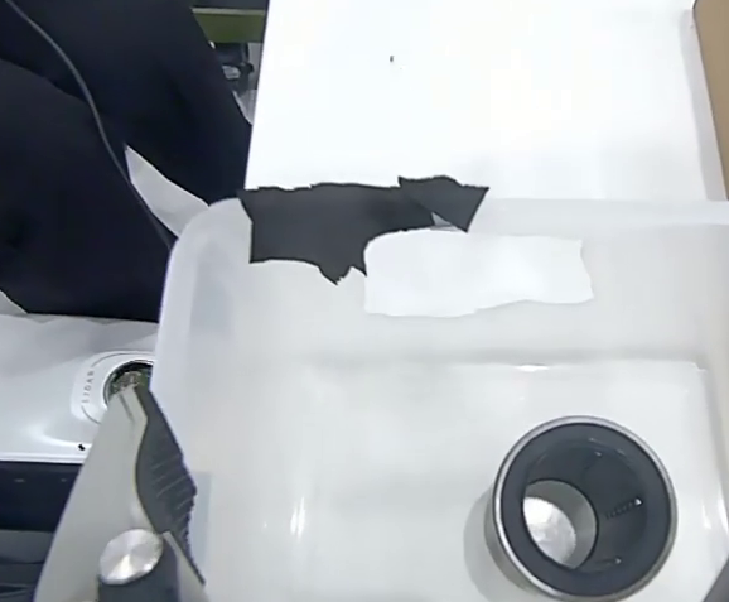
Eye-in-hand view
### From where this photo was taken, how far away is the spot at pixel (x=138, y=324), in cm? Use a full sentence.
In camera coordinates, the spot at pixel (x=138, y=324) has a depth of 58.5cm.

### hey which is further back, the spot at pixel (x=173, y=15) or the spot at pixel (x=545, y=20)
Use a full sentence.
Of the spot at pixel (x=173, y=15) and the spot at pixel (x=545, y=20), the one sitting further away is the spot at pixel (x=173, y=15).

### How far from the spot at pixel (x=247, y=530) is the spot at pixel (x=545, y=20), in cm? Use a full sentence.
A string stretched from the spot at pixel (x=545, y=20) to the spot at pixel (x=247, y=530) would measure 29.5cm.

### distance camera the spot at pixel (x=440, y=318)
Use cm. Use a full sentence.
The spot at pixel (x=440, y=318) appears at a camera distance of 22.9cm.

